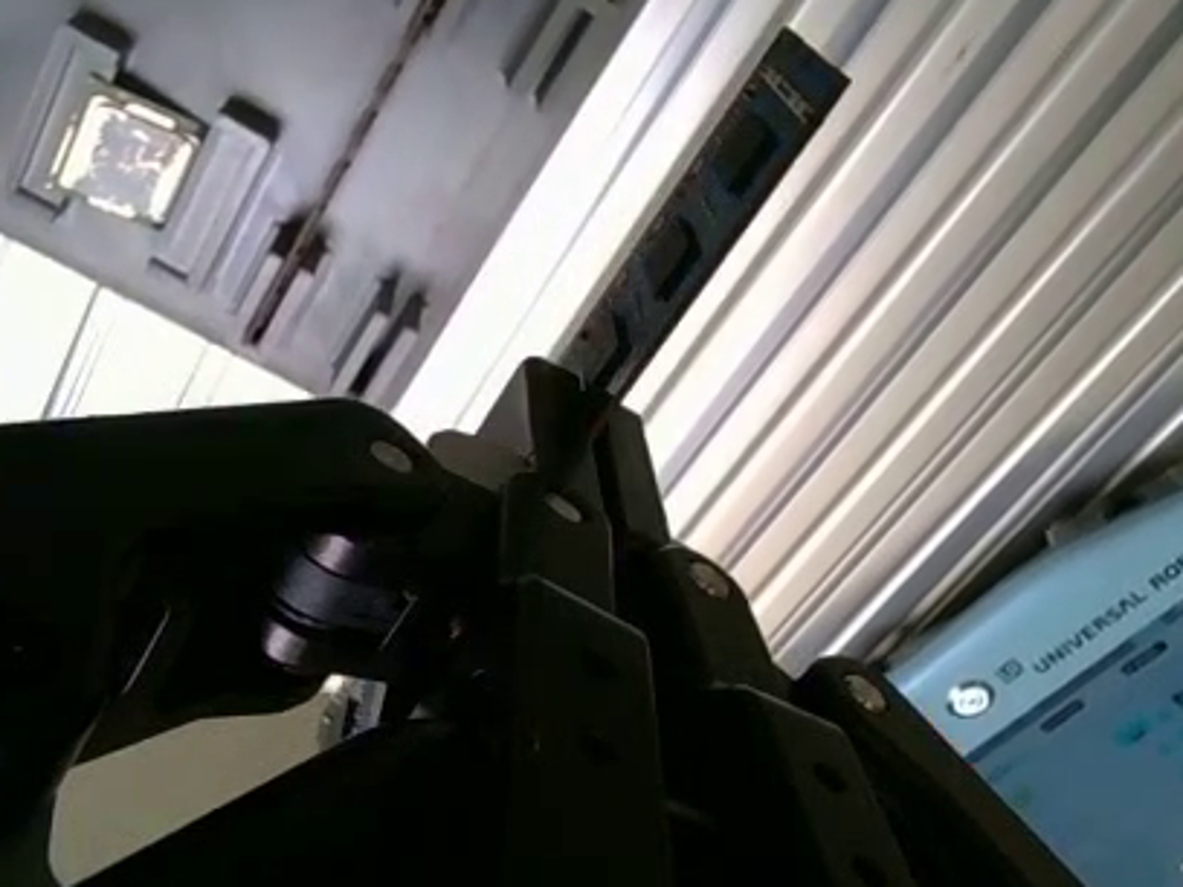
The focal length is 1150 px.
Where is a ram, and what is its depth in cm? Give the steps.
Position in the image: (708, 213)
Edges: (588, 379), (816, 54)
Apparent size = sqrt((816 - 588)^2 + (379 - 54)^2) = 397 px
True size ≈ 4.8 cm
Depth = focal length * true size / apparent size = 1150 * 4.8 / 397 = 13.9 cm
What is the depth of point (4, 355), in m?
0.39
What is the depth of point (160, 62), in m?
0.33
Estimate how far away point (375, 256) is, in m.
0.36
